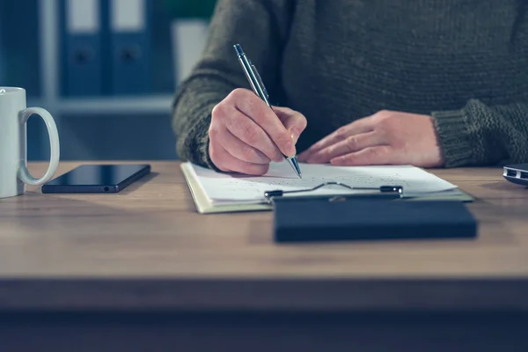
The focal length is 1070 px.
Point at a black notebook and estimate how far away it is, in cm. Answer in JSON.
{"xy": [370, 220], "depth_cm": 76.3}
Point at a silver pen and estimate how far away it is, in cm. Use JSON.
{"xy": [260, 93], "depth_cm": 100.8}
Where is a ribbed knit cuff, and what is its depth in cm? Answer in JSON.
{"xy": [453, 137], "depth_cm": 108.9}
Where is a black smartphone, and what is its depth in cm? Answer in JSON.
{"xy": [97, 179], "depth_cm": 97.3}
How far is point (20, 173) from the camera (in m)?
0.915
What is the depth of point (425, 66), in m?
1.305
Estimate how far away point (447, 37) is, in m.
1.300
